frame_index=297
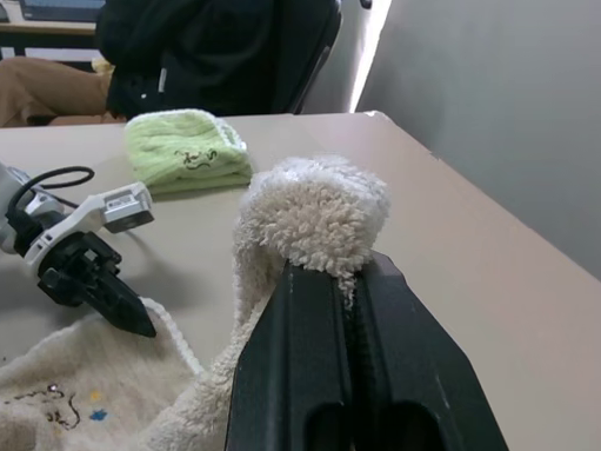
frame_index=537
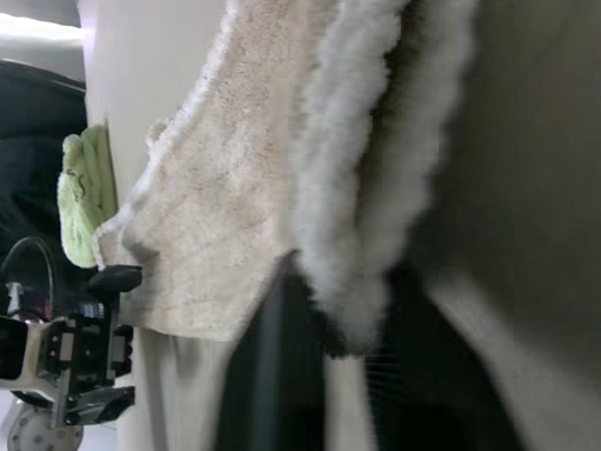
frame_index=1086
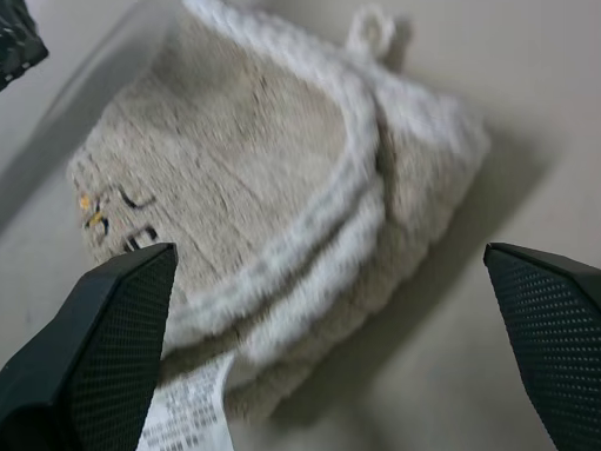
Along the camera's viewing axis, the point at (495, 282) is 10 cm out.
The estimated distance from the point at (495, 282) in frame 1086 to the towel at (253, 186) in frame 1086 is 8 cm.
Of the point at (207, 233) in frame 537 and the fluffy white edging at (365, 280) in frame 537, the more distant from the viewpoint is the point at (207, 233) in frame 537.
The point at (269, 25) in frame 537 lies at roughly 13 cm from the camera.
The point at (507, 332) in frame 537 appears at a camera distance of 8 cm.
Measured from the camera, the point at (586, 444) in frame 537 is 8 cm away.
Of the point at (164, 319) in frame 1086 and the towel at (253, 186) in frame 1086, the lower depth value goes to the point at (164, 319) in frame 1086.
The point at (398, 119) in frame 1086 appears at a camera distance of 13 cm.
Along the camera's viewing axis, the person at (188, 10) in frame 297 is 88 cm out.
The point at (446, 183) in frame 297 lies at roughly 74 cm from the camera.
